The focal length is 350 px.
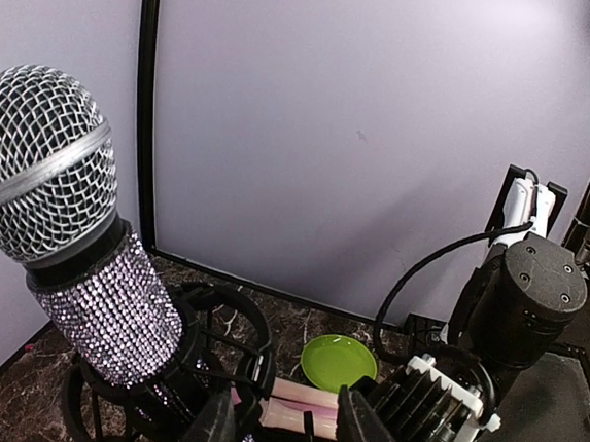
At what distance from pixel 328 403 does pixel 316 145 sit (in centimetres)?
49.0

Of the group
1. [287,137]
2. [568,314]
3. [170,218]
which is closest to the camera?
[568,314]

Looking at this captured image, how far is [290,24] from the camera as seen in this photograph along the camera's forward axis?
61.2cm

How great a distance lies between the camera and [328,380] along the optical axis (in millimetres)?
609

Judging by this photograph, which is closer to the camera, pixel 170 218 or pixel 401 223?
pixel 401 223

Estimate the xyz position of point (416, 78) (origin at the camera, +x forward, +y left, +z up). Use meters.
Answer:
(0.593, -0.227, 0.262)

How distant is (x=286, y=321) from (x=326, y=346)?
109 mm

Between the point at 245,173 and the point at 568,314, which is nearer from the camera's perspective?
the point at 568,314

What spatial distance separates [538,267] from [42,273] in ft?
0.812

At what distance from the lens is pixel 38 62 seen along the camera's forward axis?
17.49 inches

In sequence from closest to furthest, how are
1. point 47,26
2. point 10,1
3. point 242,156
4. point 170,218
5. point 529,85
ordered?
1. point 10,1
2. point 47,26
3. point 529,85
4. point 242,156
5. point 170,218

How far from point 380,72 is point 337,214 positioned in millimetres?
312

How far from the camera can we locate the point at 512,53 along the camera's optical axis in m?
0.514

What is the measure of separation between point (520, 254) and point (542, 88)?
21.76 inches

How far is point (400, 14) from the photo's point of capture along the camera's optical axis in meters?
0.548

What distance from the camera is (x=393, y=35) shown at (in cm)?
56.9

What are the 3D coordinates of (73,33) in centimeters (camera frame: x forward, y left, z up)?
(49.4, 40.1, 34.6)

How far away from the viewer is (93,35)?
0.542m

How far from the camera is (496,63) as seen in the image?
1.743ft

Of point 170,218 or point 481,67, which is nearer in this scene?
point 481,67

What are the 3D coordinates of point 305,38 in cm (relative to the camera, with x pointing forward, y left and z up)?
(61.6, -2.3, 35.0)

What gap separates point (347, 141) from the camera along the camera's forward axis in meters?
0.686

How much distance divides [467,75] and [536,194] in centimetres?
30.9
